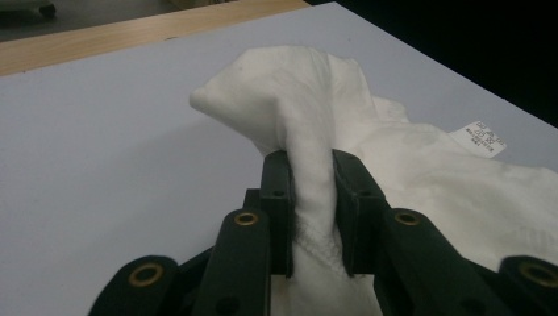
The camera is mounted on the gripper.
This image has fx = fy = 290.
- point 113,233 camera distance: 6 inches
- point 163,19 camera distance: 15 inches
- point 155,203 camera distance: 7 inches
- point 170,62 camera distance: 11 inches
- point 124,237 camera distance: 6 inches
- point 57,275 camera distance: 6 inches
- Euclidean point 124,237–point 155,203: 1 inch
